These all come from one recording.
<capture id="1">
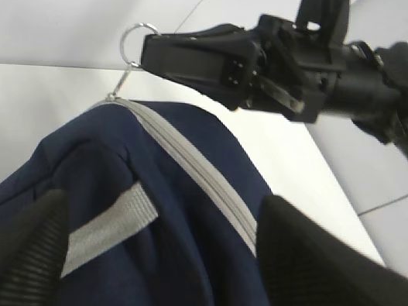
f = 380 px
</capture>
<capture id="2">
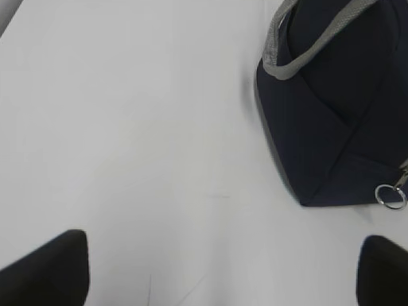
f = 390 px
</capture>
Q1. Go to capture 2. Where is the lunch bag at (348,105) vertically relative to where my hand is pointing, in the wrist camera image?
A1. 0.2 inches up.

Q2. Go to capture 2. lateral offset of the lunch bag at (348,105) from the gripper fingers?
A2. 4.1 inches to the right.

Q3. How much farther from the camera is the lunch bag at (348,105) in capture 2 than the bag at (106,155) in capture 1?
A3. 5.6 inches.

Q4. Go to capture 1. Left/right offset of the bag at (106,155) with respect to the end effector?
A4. 1.2 inches to the left.

